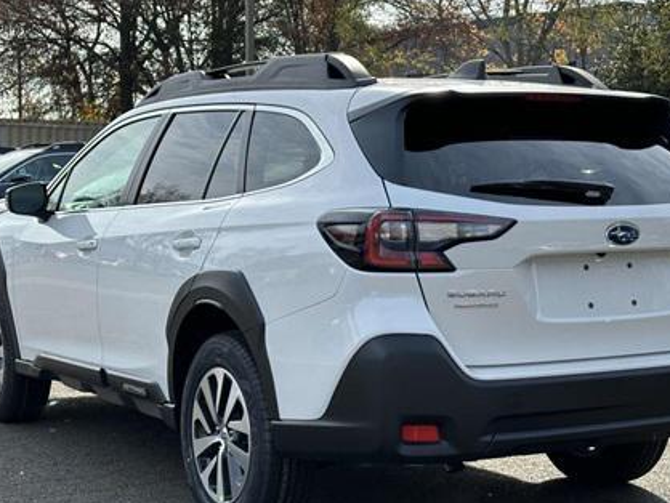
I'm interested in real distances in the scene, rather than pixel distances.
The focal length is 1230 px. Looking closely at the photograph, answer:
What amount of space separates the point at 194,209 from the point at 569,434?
6.04 feet

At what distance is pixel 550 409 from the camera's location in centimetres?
408

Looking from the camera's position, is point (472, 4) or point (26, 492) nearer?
point (26, 492)

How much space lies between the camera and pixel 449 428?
13.0 feet

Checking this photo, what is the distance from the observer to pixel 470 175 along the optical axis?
422 centimetres

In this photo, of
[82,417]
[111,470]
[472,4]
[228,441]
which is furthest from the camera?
[472,4]

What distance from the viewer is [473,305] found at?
159 inches

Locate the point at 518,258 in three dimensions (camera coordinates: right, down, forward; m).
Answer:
(0.61, 0.02, 4.08)

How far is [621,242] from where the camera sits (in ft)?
13.9

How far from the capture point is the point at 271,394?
4.36 metres

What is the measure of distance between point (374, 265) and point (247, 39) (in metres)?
22.1

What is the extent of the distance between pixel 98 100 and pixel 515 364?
108ft

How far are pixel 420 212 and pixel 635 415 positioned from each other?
1049 mm

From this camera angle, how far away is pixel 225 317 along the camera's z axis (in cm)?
480

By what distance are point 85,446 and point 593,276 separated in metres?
3.21

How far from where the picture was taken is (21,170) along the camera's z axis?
18324mm

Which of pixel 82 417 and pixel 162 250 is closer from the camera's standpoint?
pixel 162 250

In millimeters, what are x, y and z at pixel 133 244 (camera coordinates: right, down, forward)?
(-875, -31, 5413)

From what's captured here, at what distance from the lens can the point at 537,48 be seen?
1184 inches

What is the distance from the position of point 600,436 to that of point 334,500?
1536 millimetres

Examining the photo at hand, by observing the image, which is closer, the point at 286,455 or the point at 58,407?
the point at 286,455

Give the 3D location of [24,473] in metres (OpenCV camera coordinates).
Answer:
(-1.45, 1.04, 5.82)

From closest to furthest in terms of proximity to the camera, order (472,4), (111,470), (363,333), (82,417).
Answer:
(363,333) → (111,470) → (82,417) → (472,4)
